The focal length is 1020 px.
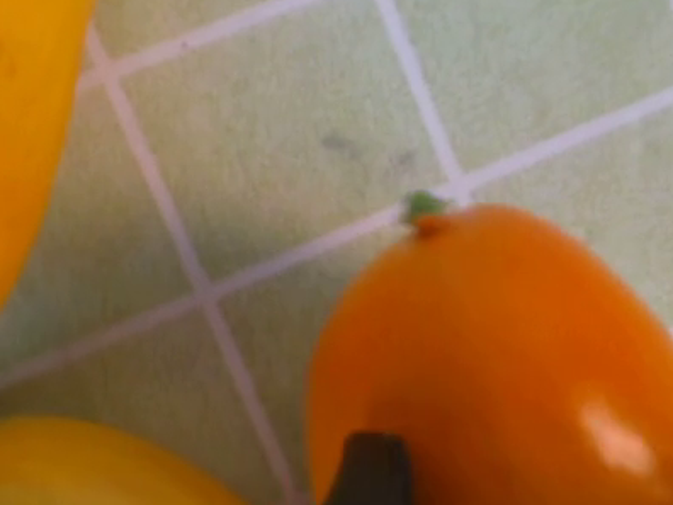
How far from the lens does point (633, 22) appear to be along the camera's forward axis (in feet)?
0.60

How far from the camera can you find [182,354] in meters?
0.18

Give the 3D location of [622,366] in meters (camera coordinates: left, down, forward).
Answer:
(-0.031, 0.012, 0.112)

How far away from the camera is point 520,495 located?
10.5 centimetres

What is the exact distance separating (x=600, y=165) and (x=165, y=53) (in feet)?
0.26

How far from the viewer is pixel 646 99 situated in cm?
18.4

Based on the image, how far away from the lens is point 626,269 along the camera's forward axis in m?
0.18

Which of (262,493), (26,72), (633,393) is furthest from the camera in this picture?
(262,493)

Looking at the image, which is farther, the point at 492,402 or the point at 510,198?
the point at 510,198

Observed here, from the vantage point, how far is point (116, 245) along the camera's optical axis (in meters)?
0.18

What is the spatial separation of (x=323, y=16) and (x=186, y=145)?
0.03 m

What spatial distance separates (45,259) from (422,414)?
0.09 meters

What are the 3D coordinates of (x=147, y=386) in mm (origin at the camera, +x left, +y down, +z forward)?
(33, 23, 176)

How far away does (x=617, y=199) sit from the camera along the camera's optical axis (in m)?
0.18

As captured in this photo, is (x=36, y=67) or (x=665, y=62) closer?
(x=36, y=67)

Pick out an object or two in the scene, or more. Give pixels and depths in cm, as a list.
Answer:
- orange-red fruit [549, 436]: 10.6 cm

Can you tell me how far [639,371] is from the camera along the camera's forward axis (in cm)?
11.3

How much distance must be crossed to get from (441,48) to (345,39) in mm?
17
